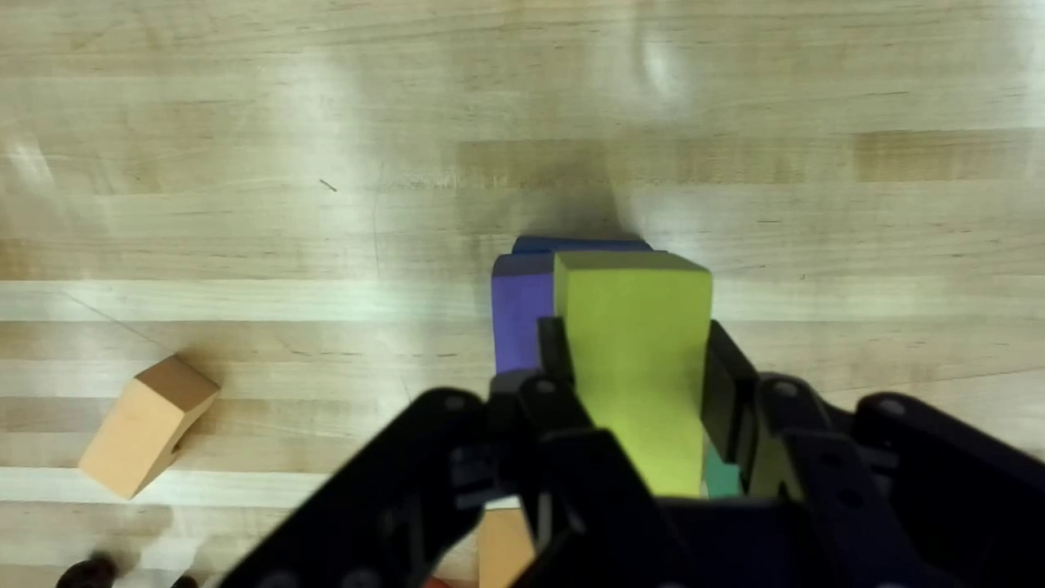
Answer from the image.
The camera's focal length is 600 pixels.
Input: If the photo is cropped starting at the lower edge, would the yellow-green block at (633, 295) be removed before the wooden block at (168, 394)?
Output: No.
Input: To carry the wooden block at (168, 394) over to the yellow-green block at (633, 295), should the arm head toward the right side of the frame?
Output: Yes.
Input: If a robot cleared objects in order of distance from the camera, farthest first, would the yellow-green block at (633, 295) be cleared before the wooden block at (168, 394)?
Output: No.
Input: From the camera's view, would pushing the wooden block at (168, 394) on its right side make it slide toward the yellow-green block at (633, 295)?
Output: No.
